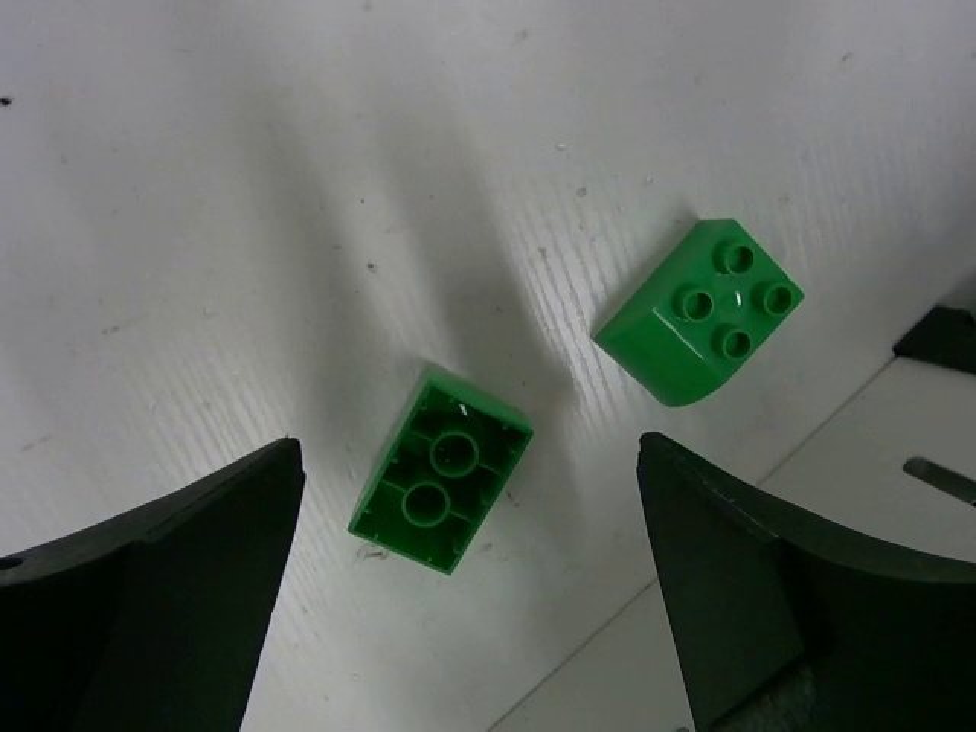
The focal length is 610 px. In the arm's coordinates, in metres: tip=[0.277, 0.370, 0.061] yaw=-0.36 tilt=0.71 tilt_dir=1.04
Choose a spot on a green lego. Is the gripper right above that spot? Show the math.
Green lego: pixel (706, 308)
Spot straight below the gripper: (465, 434)
Gap right in the picture ≈ 0.065 m
Gap up in the picture ≈ 0.032 m
Picture right, in the arm's axes = (cos(yaw), sin(yaw)) = (cos(-0.36), sin(-0.36)) = (0.936, -0.352)
Picture up, in the arm's axes = (-sin(yaw), cos(yaw)) = (0.352, 0.936)
Move = gap right * picture right + gap up * picture up = 0.065 * (0.936, -0.352) + 0.032 * (0.352, 0.936) = (0.072, 0.007) m
Goal = tip + move = (0.277, 0.370) + (0.072, 0.007) = (0.349, 0.377) m
Distance to move = sqrt(0.072^2 + 0.007^2) = 0.072 m
Lined up (within 0.02 m)? 0.072 >= 0.02, so no
